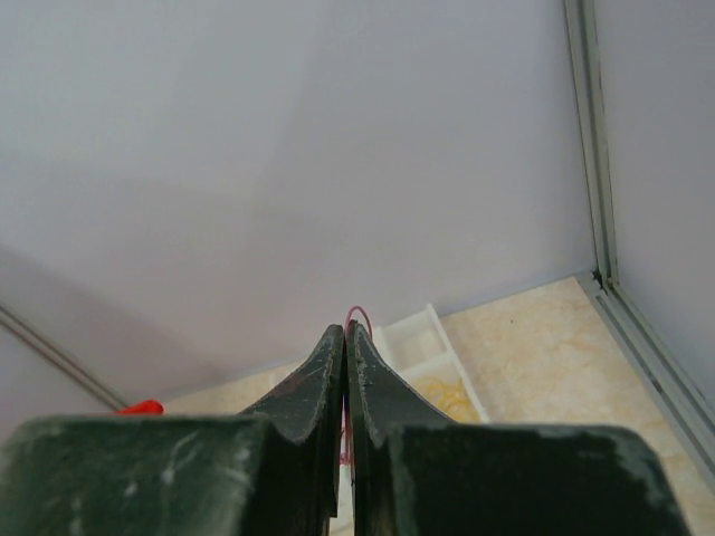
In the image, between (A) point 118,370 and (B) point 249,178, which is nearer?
(B) point 249,178

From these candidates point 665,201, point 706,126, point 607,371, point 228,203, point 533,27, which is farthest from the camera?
point 228,203

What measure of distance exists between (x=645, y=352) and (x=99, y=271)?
101.5 centimetres

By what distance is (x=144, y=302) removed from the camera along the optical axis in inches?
36.62

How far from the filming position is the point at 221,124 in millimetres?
698

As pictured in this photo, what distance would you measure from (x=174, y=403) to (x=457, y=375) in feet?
2.404

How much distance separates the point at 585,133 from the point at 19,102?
0.894m

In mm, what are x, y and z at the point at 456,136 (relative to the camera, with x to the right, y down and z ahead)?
(162, -222, 717)

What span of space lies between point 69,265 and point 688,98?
1.029 metres

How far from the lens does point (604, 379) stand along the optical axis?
0.693 m

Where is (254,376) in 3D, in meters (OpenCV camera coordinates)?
(-0.246, 0.251, 1.043)

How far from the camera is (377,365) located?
0.104 m

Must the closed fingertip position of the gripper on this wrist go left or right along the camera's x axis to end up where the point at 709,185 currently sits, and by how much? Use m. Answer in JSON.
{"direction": "right", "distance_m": 0.384}

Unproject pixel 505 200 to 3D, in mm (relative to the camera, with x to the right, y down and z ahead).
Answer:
(268, -129, 789)

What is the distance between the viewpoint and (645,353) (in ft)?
2.317

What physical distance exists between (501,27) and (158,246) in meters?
0.699

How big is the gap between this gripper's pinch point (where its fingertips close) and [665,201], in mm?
594

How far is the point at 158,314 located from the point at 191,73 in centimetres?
52.9

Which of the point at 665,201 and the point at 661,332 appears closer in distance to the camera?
the point at 665,201

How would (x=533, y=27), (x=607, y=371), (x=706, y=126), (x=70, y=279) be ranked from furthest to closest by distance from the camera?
(x=70, y=279), (x=607, y=371), (x=533, y=27), (x=706, y=126)

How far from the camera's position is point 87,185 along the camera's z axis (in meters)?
0.762

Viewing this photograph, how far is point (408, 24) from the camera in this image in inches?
24.14

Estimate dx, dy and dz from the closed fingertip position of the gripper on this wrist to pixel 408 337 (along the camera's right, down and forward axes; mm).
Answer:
(111, 119, 775)

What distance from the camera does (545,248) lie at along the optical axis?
0.854 meters

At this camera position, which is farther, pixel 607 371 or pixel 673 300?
pixel 607 371

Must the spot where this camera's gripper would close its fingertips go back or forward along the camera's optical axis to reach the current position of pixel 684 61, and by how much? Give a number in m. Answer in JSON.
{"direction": "forward", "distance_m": 0.304}

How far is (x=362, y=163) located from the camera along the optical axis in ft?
2.440
